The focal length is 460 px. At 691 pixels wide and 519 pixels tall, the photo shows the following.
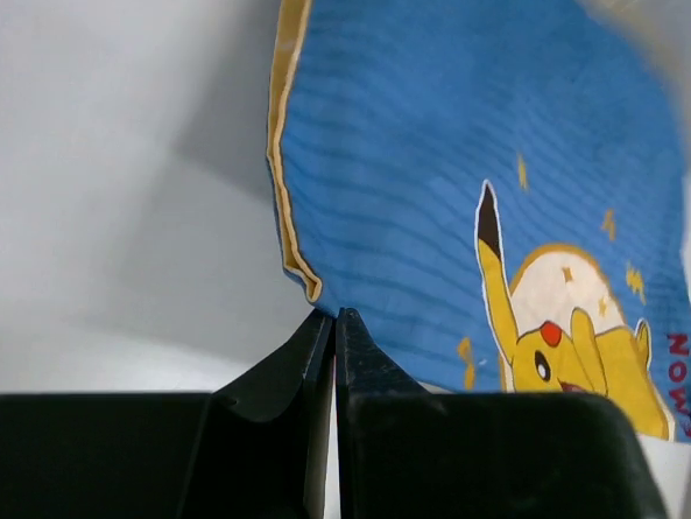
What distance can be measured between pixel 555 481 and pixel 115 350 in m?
0.234

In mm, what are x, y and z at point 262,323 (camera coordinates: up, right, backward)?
(-37, -48, -266)

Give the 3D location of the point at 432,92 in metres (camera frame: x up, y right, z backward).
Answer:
(0.101, 0.053, -0.276)

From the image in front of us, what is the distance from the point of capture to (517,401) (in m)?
0.033

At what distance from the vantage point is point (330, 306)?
0.470 feet

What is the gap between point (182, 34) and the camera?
231 mm

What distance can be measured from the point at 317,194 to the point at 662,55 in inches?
17.56

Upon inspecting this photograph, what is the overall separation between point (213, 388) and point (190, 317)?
0.141ft

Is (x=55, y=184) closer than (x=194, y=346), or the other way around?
(x=55, y=184)

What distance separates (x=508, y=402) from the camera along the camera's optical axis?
3.3 centimetres

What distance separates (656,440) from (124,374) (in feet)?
2.192

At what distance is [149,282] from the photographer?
0.230 metres

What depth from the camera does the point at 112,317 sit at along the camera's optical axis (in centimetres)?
22.2

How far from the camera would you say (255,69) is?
0.828 ft

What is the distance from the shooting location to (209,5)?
0.237 m

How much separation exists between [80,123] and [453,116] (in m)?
0.206

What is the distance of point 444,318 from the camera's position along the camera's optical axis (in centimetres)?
25.5

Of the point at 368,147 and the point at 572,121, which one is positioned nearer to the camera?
the point at 368,147

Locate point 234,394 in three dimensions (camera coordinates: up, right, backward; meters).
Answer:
(-0.023, -0.019, -0.077)

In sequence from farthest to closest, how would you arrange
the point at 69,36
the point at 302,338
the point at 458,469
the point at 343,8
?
the point at 343,8 → the point at 69,36 → the point at 302,338 → the point at 458,469

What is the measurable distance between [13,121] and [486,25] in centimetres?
28.2

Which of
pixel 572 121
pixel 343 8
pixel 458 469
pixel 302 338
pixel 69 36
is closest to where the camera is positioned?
pixel 458 469

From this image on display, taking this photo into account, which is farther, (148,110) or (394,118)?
(394,118)
